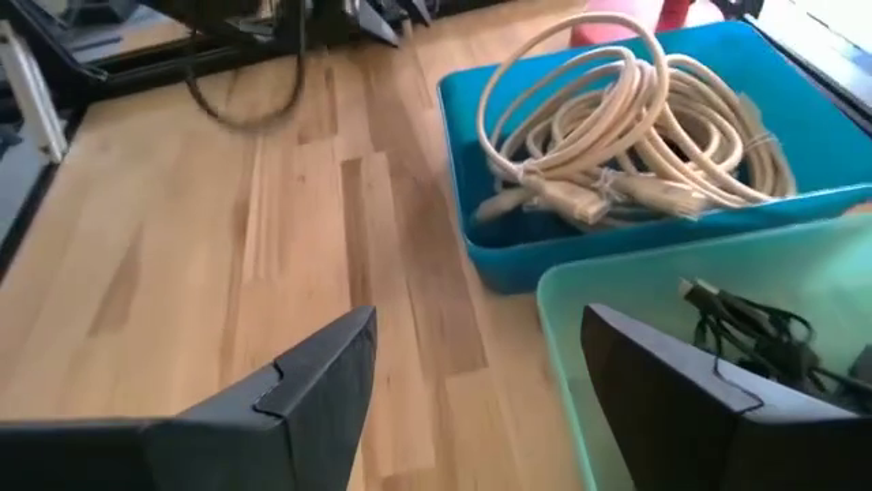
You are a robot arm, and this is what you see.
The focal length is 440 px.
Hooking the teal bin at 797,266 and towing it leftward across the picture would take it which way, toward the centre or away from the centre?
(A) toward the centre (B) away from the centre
A
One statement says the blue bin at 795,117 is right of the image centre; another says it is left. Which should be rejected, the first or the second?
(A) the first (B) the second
B
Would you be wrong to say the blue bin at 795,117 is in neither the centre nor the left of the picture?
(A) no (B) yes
A
